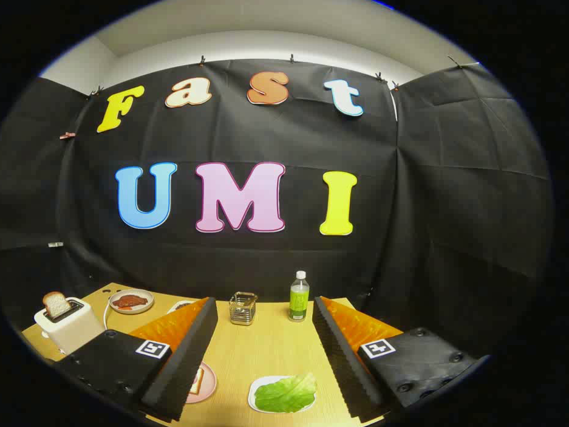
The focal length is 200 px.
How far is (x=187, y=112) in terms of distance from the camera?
738mm

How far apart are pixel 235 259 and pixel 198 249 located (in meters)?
0.166

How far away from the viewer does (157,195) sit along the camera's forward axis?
738 millimetres

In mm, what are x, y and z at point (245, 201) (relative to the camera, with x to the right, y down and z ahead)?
(-161, -55, 803)

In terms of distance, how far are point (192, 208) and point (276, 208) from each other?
1.170 ft

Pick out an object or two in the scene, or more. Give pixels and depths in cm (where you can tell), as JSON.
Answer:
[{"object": "small white tray", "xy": [251, 394]}, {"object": "green bottle", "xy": [298, 297], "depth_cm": 59.2}, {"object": "leafy greens", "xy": [285, 393]}, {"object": "small wire holder", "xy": [242, 307]}, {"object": "pink plate", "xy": [206, 384]}, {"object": "light wooden table", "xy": [265, 350], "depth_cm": 43.5}]

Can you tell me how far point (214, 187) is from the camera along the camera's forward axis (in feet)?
2.553

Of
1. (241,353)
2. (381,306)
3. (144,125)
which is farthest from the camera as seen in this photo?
(381,306)

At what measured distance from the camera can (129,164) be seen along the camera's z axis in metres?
0.705

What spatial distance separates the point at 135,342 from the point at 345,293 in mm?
1040

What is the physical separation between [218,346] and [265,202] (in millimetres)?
639

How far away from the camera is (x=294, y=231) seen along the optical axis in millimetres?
851

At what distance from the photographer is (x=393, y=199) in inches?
36.87

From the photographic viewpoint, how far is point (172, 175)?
0.745 m

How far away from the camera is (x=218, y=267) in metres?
0.799

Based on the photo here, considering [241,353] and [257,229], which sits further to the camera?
[257,229]

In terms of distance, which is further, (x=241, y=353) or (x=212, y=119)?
(x=212, y=119)

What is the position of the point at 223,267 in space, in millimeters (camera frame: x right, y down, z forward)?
(-261, 267, 803)
